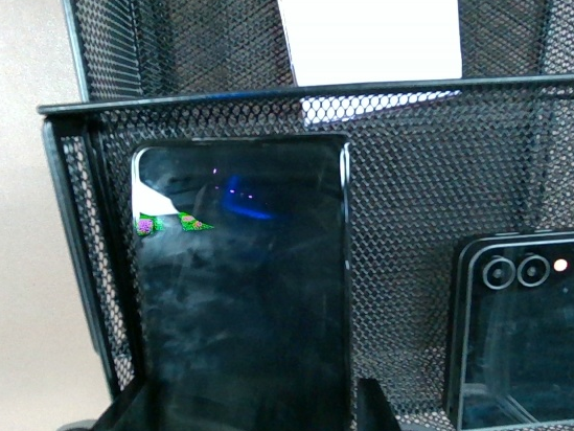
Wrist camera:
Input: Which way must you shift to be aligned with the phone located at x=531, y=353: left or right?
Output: Right, no doubt.
